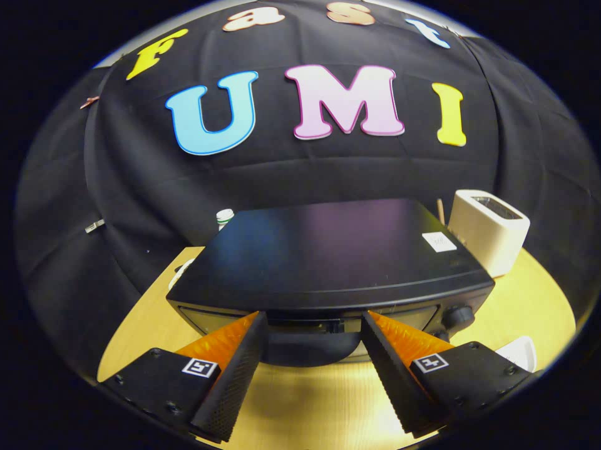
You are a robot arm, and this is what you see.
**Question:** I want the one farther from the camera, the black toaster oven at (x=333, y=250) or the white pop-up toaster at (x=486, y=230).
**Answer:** Measured from the camera, the farther of the black toaster oven at (x=333, y=250) and the white pop-up toaster at (x=486, y=230) is the white pop-up toaster.

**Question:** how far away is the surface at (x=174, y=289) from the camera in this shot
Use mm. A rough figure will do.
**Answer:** Relative to the camera, the surface at (x=174, y=289) sits at a depth of 171 mm.

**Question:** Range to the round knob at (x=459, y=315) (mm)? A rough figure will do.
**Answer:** In camera coordinates, the round knob at (x=459, y=315) has a depth of 127 mm.

